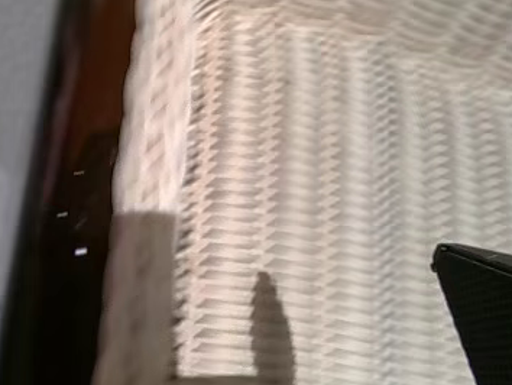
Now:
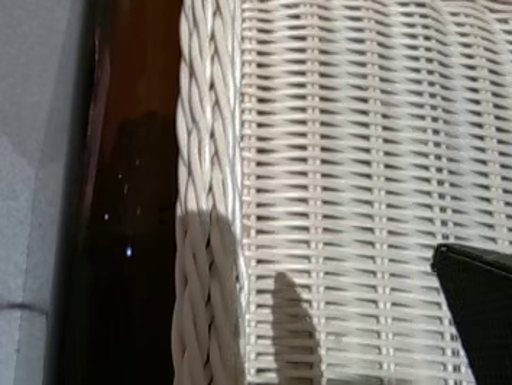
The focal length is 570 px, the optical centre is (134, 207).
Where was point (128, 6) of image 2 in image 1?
[93, 44]
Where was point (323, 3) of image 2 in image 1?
[285, 53]
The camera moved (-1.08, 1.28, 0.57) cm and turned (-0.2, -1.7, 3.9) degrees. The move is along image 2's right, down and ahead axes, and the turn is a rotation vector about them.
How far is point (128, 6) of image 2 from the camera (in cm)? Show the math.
In image 1: (93, 44)
Lens distortion: small
With the camera's turn undone = (93, 44) rotated by (0.2, 1.7, -3.9) degrees = (99, 45)
Parallax in y = 45 − 6 = 39 px
Pixels from centre = 45 − 207 = -162 px
Depth = (focal length × move down − pixels from centre × move ahead) / parallax = (570 × 1.28 − (-162) × 0.57) / 39 = (729.6 − (-92.34)) / 39 = 821.94 / 39 = 21.1 cm
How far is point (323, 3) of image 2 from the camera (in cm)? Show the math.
In image 1: (285, 53)
Lens distortion: small
With the camera's turn undone = (285, 53) rotated by (0.2, 1.7, -3.9) degrees = (292, 39)
Parallax in y = 39 − 3 = 36 px
Pixels from centre = 39 − 207 = -168 px
Depth = (focal length × move down − pixels from centre × move ahead) / parallax = (570 × 1.28 − (-168) × 0.57) / 36 = (729.6 − (-95.76)) / 36 = 825.36 / 36 = 22.9 cm
